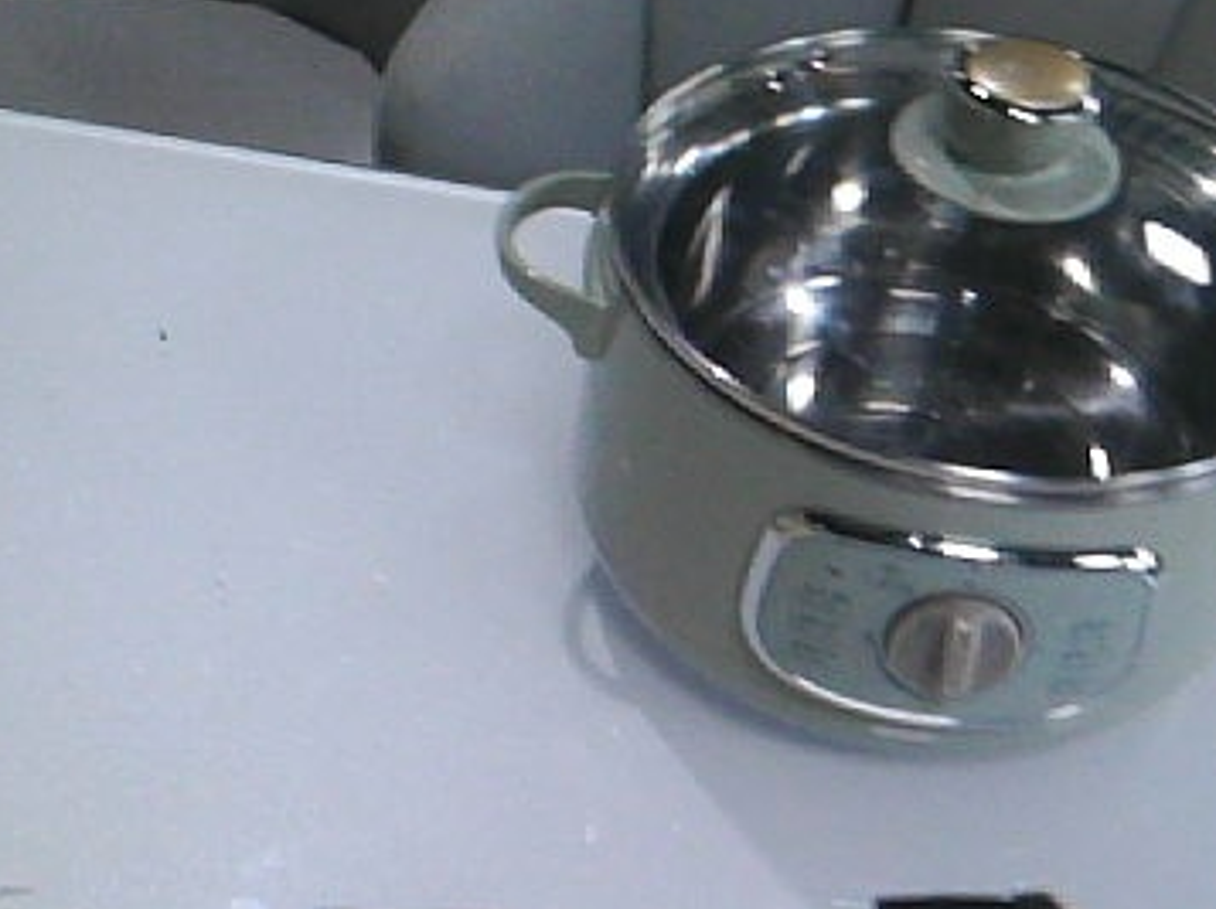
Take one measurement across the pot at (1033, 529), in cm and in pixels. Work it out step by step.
Real size ≈ 25.5 cm
Edges: (657, 633), (1184, 96)
Apparent size = sqrt((1184 - 657)^2 + (633 - 96)^2) = 752 px
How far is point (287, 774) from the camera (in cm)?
54.2
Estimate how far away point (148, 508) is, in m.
0.617
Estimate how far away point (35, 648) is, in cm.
56.7
